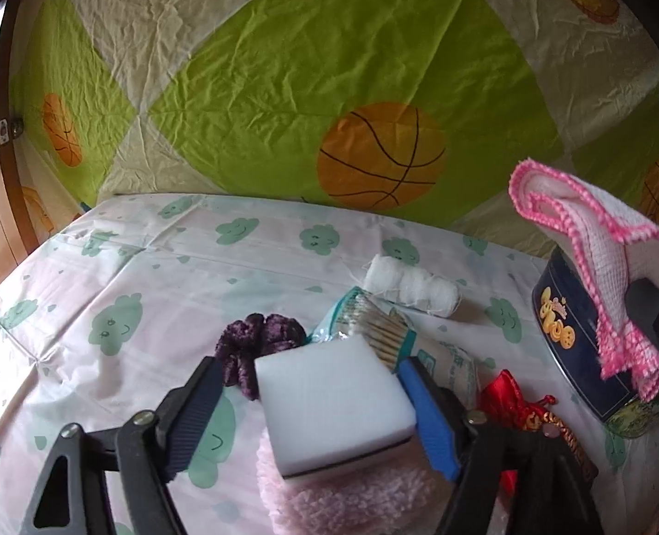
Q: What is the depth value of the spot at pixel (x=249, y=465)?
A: Approximately 0.115 m.
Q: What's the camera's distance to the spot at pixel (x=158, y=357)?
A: Approximately 0.159 m.
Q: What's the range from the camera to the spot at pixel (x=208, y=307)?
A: Approximately 0.207 m.
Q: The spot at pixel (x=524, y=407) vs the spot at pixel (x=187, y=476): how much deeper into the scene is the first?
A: Approximately 0.032 m.
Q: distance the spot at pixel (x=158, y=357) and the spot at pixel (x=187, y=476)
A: Approximately 0.086 m.
